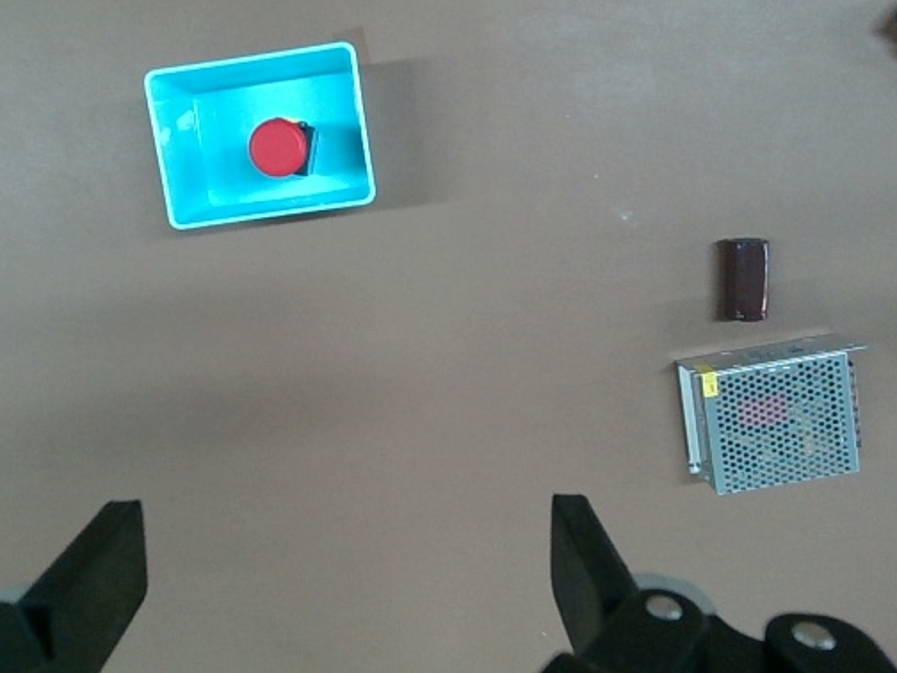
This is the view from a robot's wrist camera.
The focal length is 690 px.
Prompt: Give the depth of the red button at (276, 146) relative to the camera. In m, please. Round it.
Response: 0.46

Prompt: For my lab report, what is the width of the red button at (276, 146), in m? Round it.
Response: 0.04

